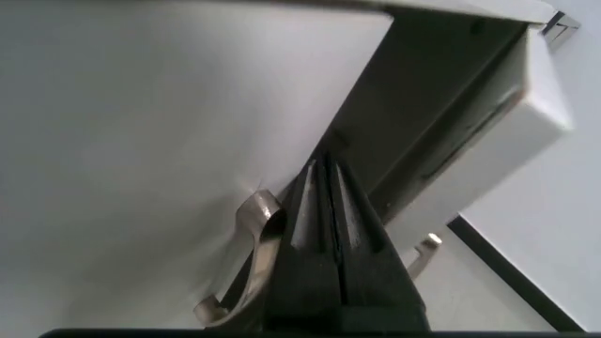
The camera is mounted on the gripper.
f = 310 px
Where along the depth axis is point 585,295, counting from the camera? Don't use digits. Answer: Seventy-six centimetres
